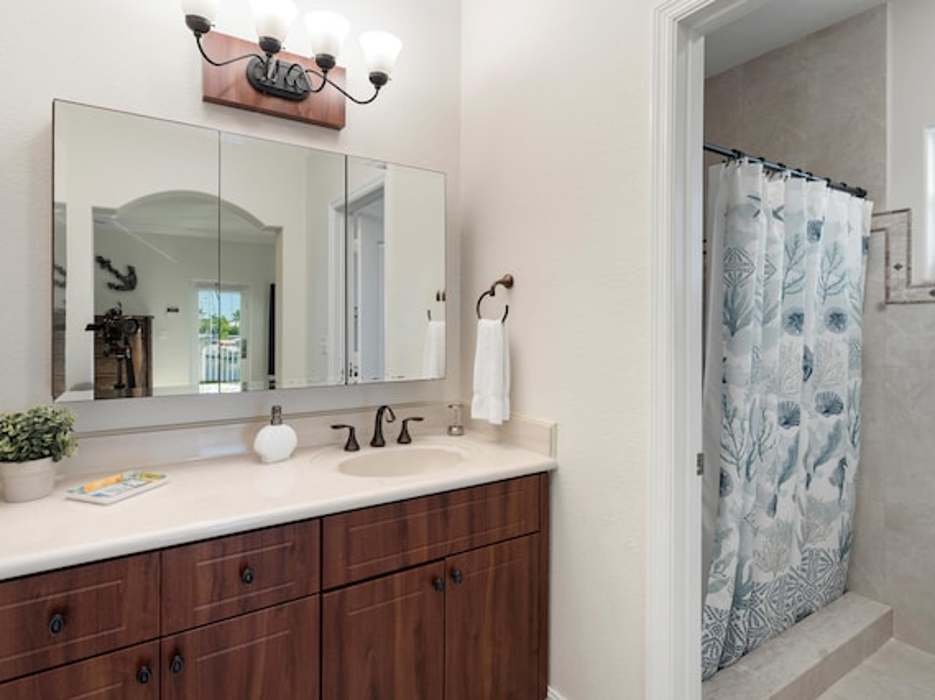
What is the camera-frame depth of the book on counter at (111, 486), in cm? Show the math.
Opposite edges: (71, 500), (166, 475)
True size across the line of sight ≈ 24.9 cm
Apparent size = √((166 − 71)² + (500 − 475)²) = 98 px
Focal length ≈ 500 px
Depth = focal length × true size ÷ apparent size = 500 × 24.9 ÷ 98 = 127.0 cm
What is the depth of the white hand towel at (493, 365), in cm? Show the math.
Opposite edges: (493, 319), (489, 423)
True size across the line of sight ≈ 36.4 cm
Apparent size = √((493 − 489)² + (423 − 319)²) = 104 px
Depth = focal length × true size ÷ apparent size = 500 × 36.4 ÷ 104 = 175.0 cm
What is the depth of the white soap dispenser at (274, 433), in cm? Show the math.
Opposite edges: (276, 404), (276, 462)
True size across the line of sight ≈ 18.1 cm
Apparent size = 462 − 404 = 58 px
Depth = focal length × true size ÷ apparent size = 500 × 18.1 ÷ 58 = 156.0 cm
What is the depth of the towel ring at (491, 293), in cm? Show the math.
Opposite edges: (512, 275), (502, 322)
True size across the line of sight ≈ 17.4 cm
Apparent size = √((512 − 502)² + (322 − 275)²) = 48 px
Depth = focal length × true size ÷ apparent size = 500 × 17.4 ÷ 48 = 181.2 cm
